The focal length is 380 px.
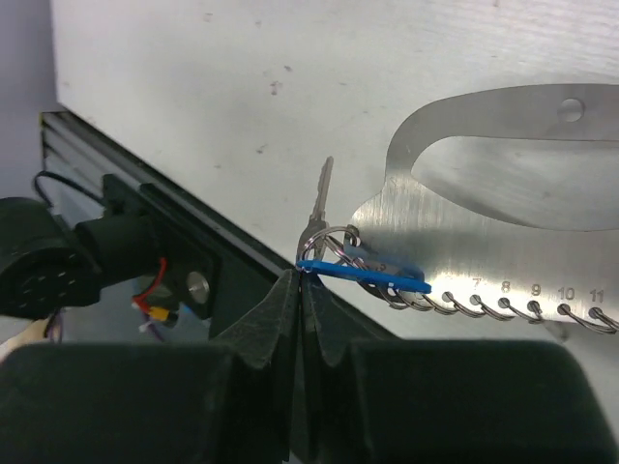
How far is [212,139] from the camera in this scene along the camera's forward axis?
29.7cm

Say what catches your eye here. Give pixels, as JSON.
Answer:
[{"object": "blue-headed key", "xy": [363, 274]}, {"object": "small silver key", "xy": [322, 198]}, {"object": "keyring", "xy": [503, 237]}, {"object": "keys", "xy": [313, 231]}]

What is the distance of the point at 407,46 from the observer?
18.6 centimetres

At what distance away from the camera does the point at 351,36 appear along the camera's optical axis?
0.667 feet

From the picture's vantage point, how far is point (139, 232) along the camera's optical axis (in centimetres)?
35.2

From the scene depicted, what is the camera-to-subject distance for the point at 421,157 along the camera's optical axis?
0.632 feet

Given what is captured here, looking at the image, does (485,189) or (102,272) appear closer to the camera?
(485,189)

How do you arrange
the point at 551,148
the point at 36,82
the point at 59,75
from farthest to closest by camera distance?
the point at 36,82 → the point at 59,75 → the point at 551,148

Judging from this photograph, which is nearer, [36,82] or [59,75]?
[59,75]

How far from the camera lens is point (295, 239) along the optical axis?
262 millimetres

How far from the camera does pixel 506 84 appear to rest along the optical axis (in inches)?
6.37

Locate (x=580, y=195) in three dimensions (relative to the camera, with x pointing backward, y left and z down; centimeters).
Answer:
(-15.3, -11.1, -1.4)

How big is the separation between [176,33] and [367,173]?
0.201 metres

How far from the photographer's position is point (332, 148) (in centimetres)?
22.7

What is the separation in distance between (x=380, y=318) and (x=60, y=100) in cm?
48.1

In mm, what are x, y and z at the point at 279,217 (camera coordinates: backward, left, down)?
(-269, 20, -9)

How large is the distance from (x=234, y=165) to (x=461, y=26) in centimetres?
17.6

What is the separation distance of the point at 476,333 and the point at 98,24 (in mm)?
429
